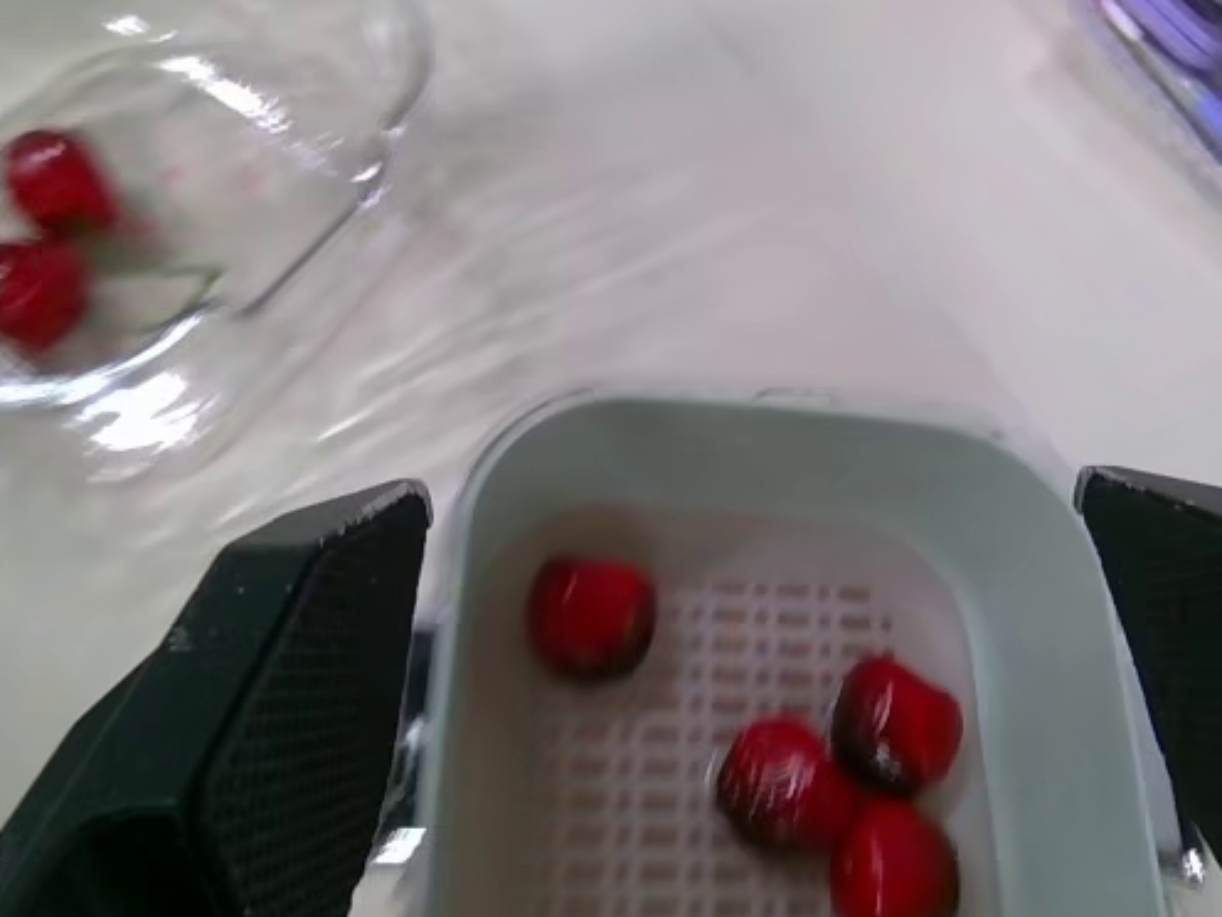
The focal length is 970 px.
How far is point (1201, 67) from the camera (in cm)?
38.3
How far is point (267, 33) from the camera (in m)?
0.312
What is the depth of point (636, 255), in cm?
31.0
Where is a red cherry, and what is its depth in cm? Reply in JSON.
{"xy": [895, 868], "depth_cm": 22.1}
